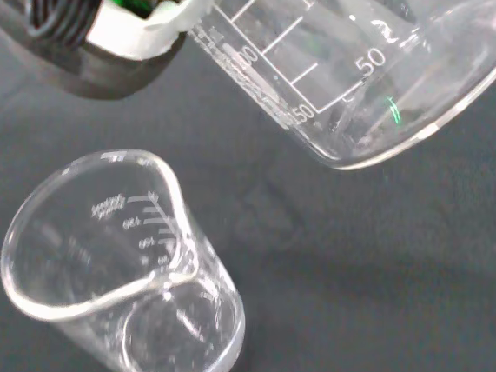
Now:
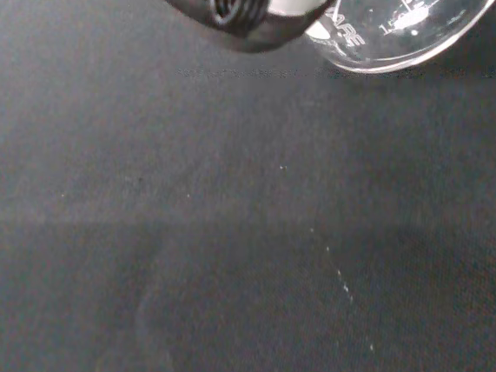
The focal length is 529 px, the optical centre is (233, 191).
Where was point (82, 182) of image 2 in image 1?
[218, 106]
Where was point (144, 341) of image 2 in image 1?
[270, 190]
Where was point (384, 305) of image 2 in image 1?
[407, 184]
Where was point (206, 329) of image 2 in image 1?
[309, 187]
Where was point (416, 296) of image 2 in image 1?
[423, 181]
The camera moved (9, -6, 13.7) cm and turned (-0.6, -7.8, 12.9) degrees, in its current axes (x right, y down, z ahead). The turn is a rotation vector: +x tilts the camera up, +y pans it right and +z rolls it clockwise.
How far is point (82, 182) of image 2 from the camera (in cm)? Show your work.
Match in image 1: (218, 106)
Lens distortion: small
Corrected for the turn = (218, 106) rotated by (0.6, 7.8, -12.9) degrees = (270, 98)
Parallax in x = 270 - 82 = 188 px
Pixels from centre = 270 - 233 = 37 px
Depth = (focal length × move right - pixels from centre × move ahead) / parallax = (529 × 9 - 37 × 13.7) / 188 = (4761 - 506.9) / 188 = 4254.1 / 188 = 22.6 cm
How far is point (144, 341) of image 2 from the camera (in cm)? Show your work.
Match in image 1: (270, 190)
Lens distortion: small
Corrected for the turn = (270, 190) rotated by (0.6, 7.8, -12.9) degrees = (341, 168)
Parallax in x = 341 - 144 = 197 px
Pixels from centre = 341 - 233 = 108 px
Depth = (focal length × move right - pixels from centre × move ahead) / parallax = (529 × 9 - 108 × 13.7) / 197 = (4761 - 1479.6) / 197 = 3281.4 / 197 = 16.7 cm
